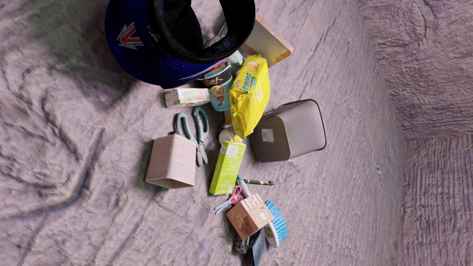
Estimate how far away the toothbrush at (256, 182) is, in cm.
117.2
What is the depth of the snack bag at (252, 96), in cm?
101.2
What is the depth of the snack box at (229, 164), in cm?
98.3
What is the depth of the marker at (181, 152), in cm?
89.5
